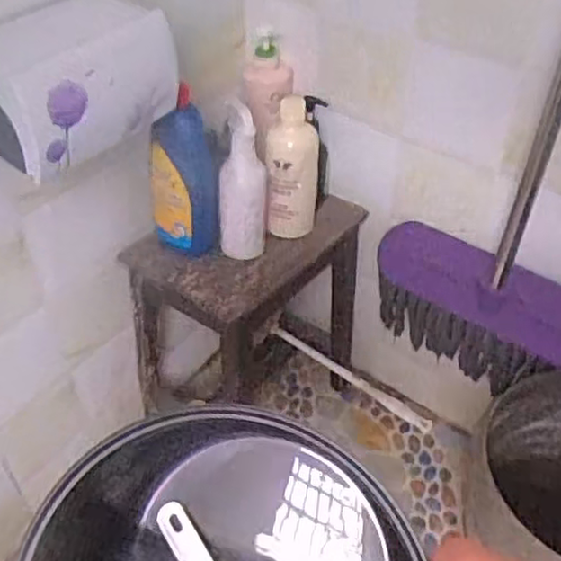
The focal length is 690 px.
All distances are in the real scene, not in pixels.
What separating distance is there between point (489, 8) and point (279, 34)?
329 mm

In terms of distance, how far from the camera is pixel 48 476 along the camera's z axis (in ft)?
3.584

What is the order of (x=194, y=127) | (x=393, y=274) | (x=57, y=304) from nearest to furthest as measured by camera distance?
1. (x=194, y=127)
2. (x=57, y=304)
3. (x=393, y=274)

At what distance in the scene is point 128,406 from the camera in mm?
1190

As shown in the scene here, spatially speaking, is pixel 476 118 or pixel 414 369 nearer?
pixel 476 118

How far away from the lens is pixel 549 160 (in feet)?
2.734

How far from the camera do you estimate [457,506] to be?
1.201 metres

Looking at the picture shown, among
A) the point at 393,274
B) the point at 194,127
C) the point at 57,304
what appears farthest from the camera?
the point at 393,274

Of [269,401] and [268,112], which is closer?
[268,112]

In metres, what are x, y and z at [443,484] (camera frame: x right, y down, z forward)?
(0.290, 0.361, 1.233)

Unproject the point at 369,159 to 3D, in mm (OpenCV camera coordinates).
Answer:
(138, -188, 1065)

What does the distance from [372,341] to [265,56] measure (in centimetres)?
58.1

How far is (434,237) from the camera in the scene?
3.582 ft

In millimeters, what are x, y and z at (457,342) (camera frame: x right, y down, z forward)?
(280, 99, 1091)

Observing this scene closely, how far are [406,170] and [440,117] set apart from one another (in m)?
0.111

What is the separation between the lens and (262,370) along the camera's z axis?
1.334m

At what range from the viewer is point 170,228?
102.7 centimetres

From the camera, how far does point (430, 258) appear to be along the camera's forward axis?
1091 millimetres

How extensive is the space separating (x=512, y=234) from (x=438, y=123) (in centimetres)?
19.0

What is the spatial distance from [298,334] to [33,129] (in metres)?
0.786

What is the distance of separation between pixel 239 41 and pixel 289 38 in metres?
0.074

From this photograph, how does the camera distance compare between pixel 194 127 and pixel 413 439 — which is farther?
pixel 413 439

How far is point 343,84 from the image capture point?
38.22 inches
